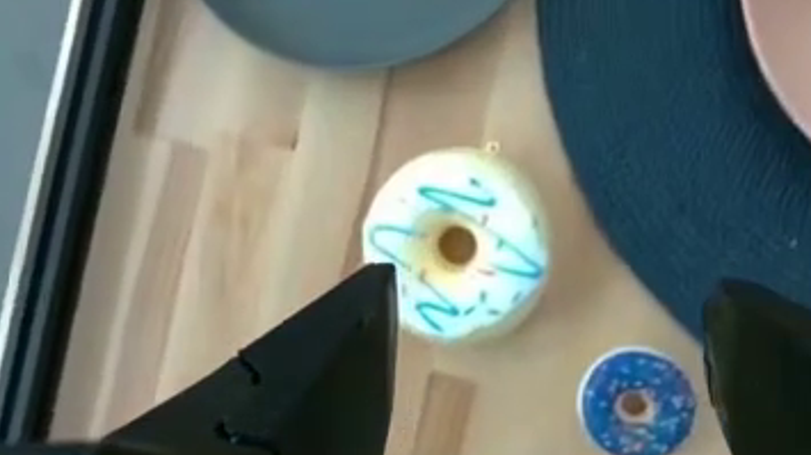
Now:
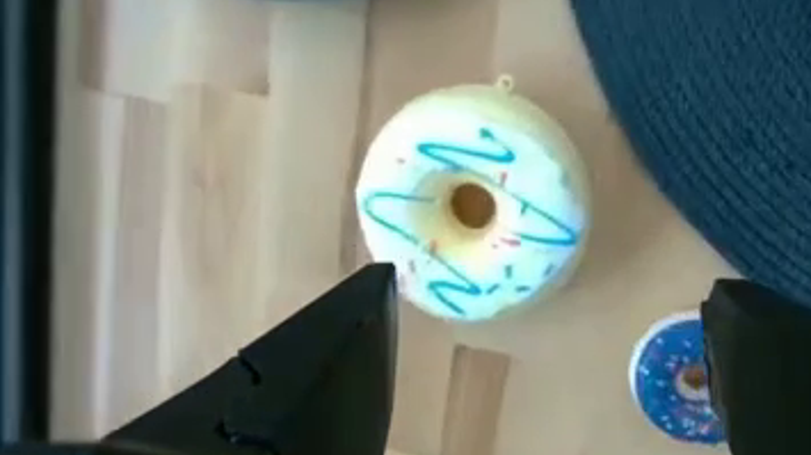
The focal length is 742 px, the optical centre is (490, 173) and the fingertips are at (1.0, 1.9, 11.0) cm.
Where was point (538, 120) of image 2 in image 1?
[516, 175]
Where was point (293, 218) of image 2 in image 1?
[301, 255]
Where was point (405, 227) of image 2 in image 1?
[401, 256]
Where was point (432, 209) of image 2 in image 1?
[424, 244]
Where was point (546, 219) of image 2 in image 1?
[517, 255]
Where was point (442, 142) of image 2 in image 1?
[438, 187]
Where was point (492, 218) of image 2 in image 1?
[472, 256]
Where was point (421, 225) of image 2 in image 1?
[415, 255]
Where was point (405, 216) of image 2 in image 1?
[402, 246]
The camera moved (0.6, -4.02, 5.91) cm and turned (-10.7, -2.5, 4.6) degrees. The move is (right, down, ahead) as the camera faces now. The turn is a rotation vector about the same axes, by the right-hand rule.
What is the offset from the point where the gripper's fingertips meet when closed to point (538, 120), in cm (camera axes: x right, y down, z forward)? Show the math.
Same point in image 1: (516, 175)
Lens distortion: small
Without the rotation = (516, 175) rotated by (10.7, 2.5, -4.6) degrees = (544, 31)
Parallax in y = 31 − 120 = -89 px
Pixels from centre = 31 − 173 = -142 px
Depth = (focal length × move down − pixels from centre × move ahead) / parallax = (742 × (-4.02) − (-142) × 5.91) / (-89) = (-2982.84 − (-839.22)) / (-89) = -2143.62 / (-89) = 24.1 cm
Right of the camera = (x − centre x) × depth / focal length = (538 − 490) × 24.1 / 742 = 1.6 cm
Down from the camera = (y − centre y) × depth / focal length = (120 − 173) × 24.1 / 742 = -1.7 cm
Offset = (right, down, depth) − fingertips = (1.6, -1.7, 24.1) − (1.0, 1.9, 11.0) = (0.6, -3.6, 13.1) cm
Between the fingers? no
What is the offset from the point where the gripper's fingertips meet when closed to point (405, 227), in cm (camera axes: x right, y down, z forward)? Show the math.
Same point in image 1: (401, 256)
Lens distortion: small
Without the rotation = (401, 256) rotated by (10.7, 2.5, -4.6) degrees = (435, 123)
Parallax in y = 123 − 227 = -104 px
Pixels from centre = 123 − 173 = -50 px
Depth = (focal length × move down − pixels from centre × move ahead) / parallax = (742 × (-4.02) − (-50) × 5.91) / (-104) = (-2982.84 − (-295.5)) / (-104) = -2687.34 / (-104) = 25.8 cm
Right of the camera = (x − centre x) × depth / focal length = (405 − 490) × 25.8 / 742 = -3.0 cm
Down from the camera = (y − centre y) × depth / focal length = (227 − 173) × 25.8 / 742 = 1.9 cm
Offset = (right, down, depth) − fingertips = (-3.0, 1.9, 25.8) − (1.0, 1.9, 11.0) = (-4.0, 0.0, 14.8) cm
Between the fingers? no
